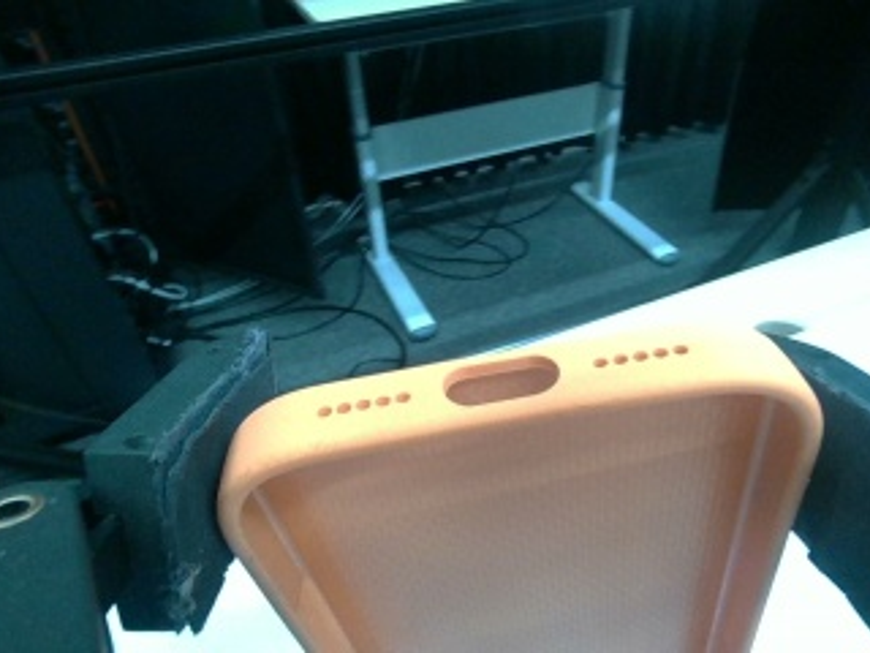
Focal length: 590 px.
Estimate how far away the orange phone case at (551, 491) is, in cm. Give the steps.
Actual size ≈ 7.0 cm
Endpoints: (221, 497), (802, 488)
Size in the image = √((802 − 221)² + (497 − 488)²) = 581 px
Distance = focal length × actual size ÷ size in the image = 590 × 7.0 ÷ 581 = 7.1 cm
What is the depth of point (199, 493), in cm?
7.0
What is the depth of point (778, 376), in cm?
6.5
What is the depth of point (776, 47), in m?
1.334
